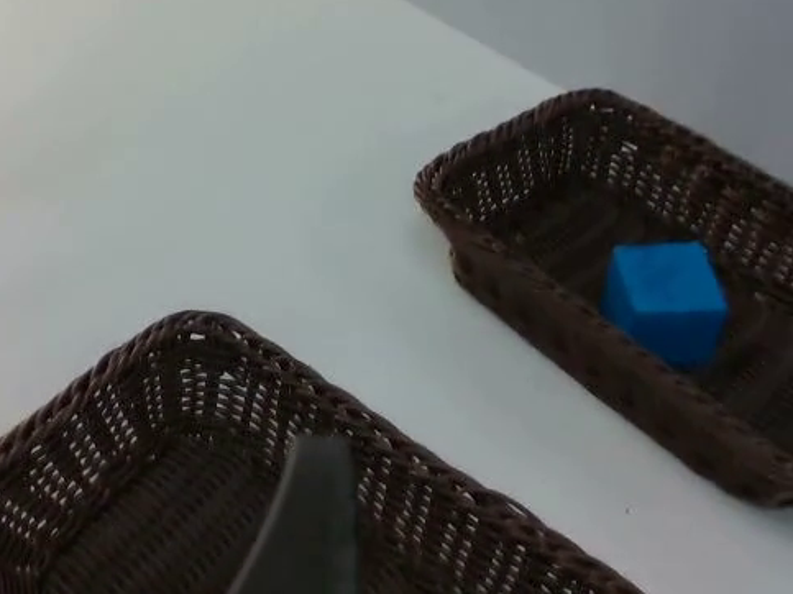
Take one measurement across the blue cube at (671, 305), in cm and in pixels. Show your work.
Physical size ~ 6.7 cm
Edge pixels: (601, 305), (726, 305)
Size in the image = 726 - 601 = 125 px
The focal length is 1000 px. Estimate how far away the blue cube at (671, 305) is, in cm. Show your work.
Distance from the camera = focal length * physical size / size in the image = 1000 * 6.7 / 125 = 53.6 cm
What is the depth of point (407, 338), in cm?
60.8
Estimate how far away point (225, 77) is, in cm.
81.6
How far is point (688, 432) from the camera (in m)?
0.519
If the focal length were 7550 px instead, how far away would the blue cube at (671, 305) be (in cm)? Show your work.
Distance from the camera = focal length * physical size / size in the image = 7550 * 6.7 / 125 = 404.7 cm
